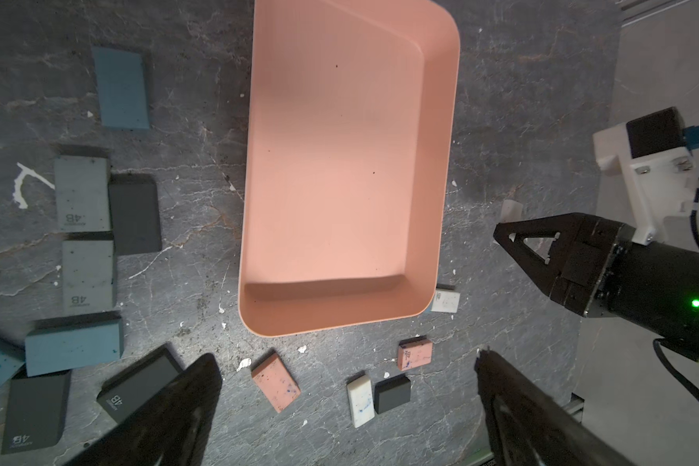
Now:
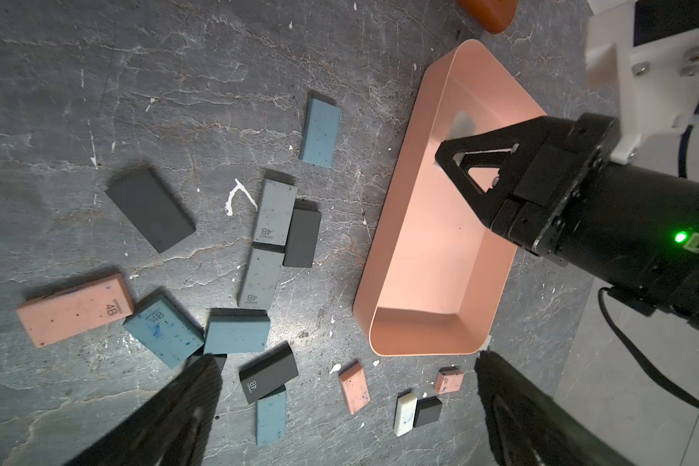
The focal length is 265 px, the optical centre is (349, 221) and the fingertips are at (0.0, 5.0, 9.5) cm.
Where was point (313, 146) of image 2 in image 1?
[112, 106]
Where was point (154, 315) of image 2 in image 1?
out of view
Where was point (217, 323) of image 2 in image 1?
[36, 336]
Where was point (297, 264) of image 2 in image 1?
[135, 250]
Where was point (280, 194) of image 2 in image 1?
[79, 170]
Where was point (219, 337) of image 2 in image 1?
[46, 352]
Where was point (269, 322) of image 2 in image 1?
[122, 324]
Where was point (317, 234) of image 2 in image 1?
[159, 211]
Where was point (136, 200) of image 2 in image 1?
out of view
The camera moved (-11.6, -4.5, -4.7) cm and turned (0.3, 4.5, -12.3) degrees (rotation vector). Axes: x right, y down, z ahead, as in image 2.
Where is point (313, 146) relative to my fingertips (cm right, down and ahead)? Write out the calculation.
Match in image 1: (112, 106)
Lens distortion: small
Without the rotation = (112, 106) rotated by (-0.3, -4.5, 12.3) degrees = (106, 46)
Parallax in x = 106 - 313 = -207 px
Pixels from centre = 106 - 349 = -243 px
Depth = (focal length * move right - pixels from centre * move ahead) / parallax = (265 * (-11.6) - (-243) * (-4.7)) / (-207) = (-3074 - 1142.1) / (-207) = -4216.1 / (-207) = 20.4 cm
Right of the camera ≈ -2.7 cm
Down from the camera ≈ -5.4 cm
From the fingertips = (right, down, depth) - fingertips = (-2.7, -5.4, 20.4) - (0.0, 5.0, 9.5) = (-2.7, -10.4, 10.9) cm
Would the fingertips close on that exact spot? no
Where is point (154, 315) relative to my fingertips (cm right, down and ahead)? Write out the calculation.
Match in image 1: out of view, so can't triangulate
Estimated depth ≈ 17.0 cm
Right of the camera ≈ -12.5 cm
Down from the camera ≈ 5.7 cm
From the fingertips = (right, down, depth) - fingertips = (-12.5, 5.7, 17.0) - (0.0, 5.0, 9.5) = (-12.5, 0.7, 7.5) cm
Would the fingertips close on that exact spot? no
